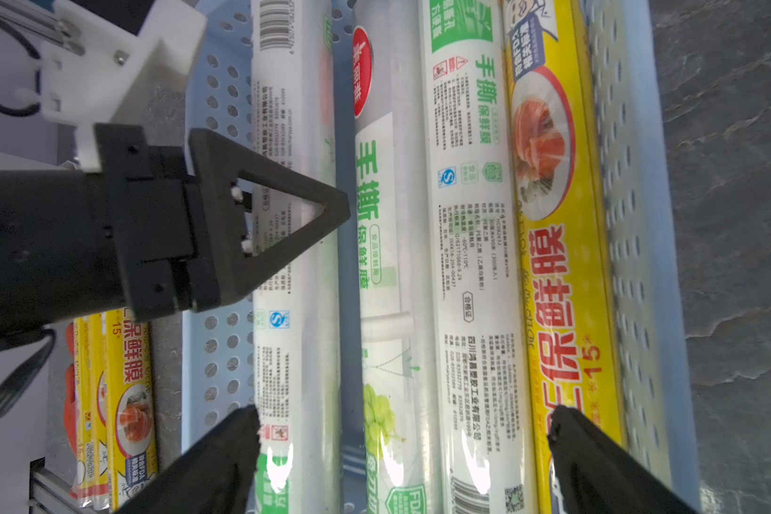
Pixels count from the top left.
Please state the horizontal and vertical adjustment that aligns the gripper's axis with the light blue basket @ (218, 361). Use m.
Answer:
Move the gripper 0.13 m to the left and 0.07 m down.
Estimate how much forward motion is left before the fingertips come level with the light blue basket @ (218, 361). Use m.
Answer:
Roughly 0.10 m ahead of the tips.
